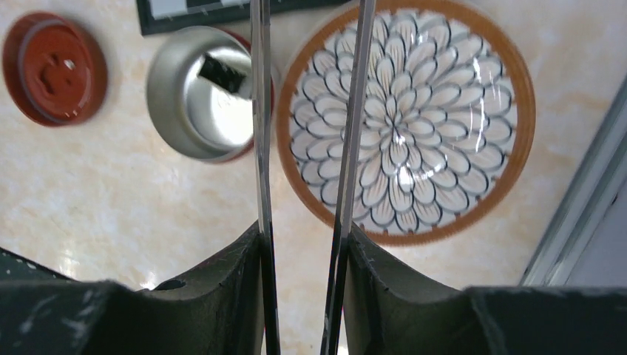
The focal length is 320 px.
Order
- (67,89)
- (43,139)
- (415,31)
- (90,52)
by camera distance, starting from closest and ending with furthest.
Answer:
(415,31) < (90,52) < (67,89) < (43,139)

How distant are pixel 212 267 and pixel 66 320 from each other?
57mm

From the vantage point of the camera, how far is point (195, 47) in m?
0.270

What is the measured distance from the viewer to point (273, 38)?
0.299m

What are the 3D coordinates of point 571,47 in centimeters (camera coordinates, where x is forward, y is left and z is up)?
(25.7, -21.1, 10.8)

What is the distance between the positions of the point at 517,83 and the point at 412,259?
178mm

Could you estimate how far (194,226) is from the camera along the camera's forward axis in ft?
1.160

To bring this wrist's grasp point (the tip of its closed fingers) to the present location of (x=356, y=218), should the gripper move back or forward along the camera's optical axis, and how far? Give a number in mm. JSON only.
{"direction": "forward", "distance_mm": 141}

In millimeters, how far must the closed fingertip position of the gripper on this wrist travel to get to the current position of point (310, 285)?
211

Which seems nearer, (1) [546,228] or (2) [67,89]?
(1) [546,228]

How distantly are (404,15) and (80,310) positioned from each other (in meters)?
0.282

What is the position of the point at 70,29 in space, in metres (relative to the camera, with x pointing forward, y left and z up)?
(0.329, 0.253, 0.157)

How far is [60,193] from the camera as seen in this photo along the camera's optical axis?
381mm

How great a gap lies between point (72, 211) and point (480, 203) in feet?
1.463

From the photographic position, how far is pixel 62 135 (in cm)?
36.6

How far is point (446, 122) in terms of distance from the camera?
0.906 ft

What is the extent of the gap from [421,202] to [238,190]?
18.2 cm

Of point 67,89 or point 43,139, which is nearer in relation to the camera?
point 67,89

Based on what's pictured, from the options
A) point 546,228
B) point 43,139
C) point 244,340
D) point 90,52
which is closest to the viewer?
point 244,340

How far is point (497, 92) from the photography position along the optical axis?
0.252 meters

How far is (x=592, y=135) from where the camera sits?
26.6 cm

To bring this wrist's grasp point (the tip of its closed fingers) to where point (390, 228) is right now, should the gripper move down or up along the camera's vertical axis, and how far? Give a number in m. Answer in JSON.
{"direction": "down", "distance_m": 0.023}

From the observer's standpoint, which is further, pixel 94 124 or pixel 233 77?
pixel 94 124

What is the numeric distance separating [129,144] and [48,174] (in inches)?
4.87

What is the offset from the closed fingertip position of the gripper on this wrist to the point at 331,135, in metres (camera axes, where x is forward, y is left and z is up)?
(0.148, -0.021, 0.061)

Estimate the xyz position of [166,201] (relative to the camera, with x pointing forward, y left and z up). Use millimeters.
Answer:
(355, 164, -24)

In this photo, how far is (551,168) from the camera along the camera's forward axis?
0.276 meters
